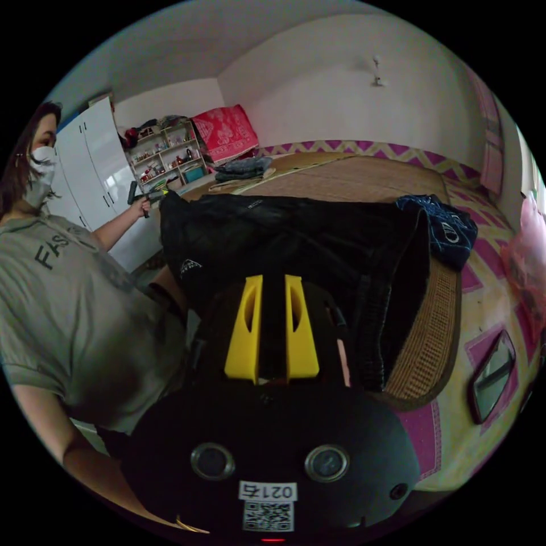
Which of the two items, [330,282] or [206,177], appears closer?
[330,282]

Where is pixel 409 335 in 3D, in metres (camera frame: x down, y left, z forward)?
(0.086, -0.201, 0.181)

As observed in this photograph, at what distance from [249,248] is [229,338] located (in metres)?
0.328

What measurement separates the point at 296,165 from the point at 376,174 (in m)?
0.622

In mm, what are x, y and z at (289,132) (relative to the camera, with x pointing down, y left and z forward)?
(-2053, -217, 1745)

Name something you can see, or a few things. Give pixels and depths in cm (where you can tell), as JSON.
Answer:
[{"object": "blue garment", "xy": [447, 226]}, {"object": "pants", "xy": [295, 238], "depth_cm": 35.0}]

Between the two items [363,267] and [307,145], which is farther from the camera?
[307,145]

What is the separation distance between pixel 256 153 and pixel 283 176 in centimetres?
221.0

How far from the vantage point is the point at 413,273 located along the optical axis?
0.732 ft

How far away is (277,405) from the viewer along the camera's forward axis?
4.3 cm

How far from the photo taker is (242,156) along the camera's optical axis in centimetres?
226.3

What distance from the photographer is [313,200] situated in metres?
0.518

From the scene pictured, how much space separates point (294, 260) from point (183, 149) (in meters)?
3.031

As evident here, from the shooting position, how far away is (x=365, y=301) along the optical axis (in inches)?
8.29

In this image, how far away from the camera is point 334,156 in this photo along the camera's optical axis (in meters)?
1.250

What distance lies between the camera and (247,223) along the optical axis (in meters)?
0.466

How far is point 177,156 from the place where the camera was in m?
1.898

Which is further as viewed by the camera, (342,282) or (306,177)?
(306,177)
